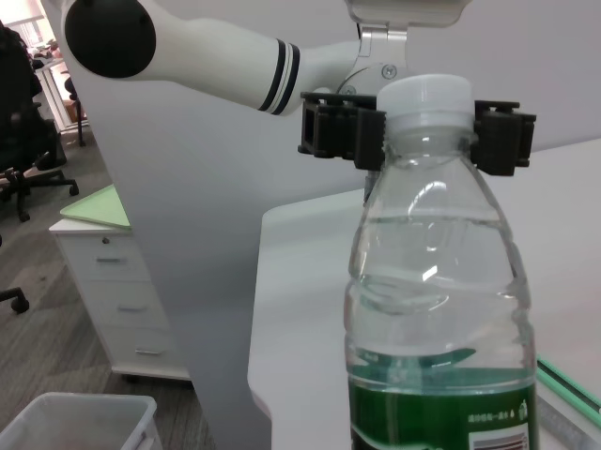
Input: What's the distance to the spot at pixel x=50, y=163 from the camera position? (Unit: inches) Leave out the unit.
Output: 157.6
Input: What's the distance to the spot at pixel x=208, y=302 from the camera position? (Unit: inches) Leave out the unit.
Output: 37.1
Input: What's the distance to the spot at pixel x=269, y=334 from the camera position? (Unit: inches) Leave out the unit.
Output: 22.4
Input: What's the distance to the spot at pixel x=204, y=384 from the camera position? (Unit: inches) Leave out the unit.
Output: 40.0
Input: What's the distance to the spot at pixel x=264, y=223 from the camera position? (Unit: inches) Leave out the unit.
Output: 32.2
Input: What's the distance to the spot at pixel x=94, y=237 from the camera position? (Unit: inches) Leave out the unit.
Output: 61.4
